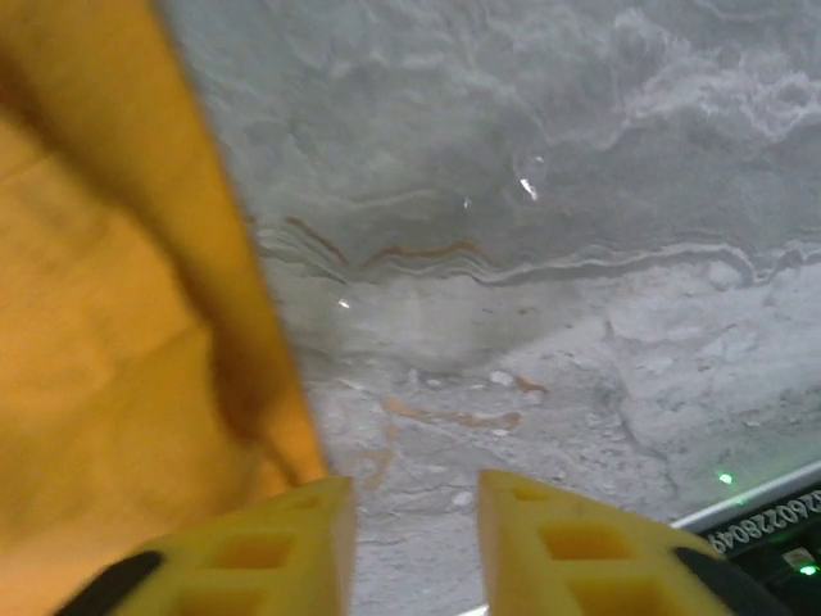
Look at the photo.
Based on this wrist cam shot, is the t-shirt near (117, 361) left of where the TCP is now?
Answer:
Yes
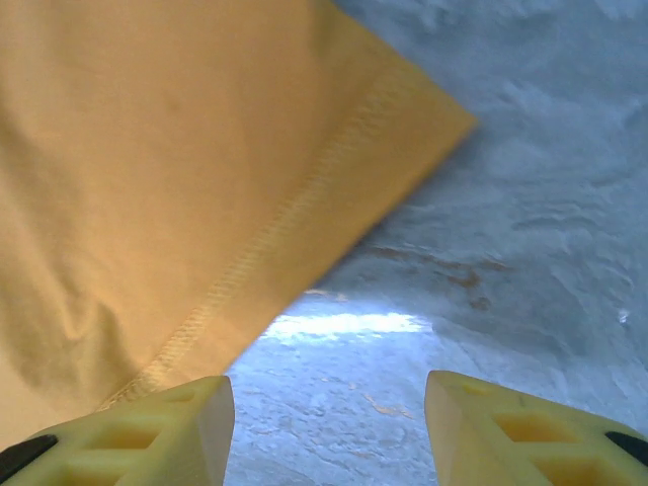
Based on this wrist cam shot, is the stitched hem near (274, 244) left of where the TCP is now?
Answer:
Yes
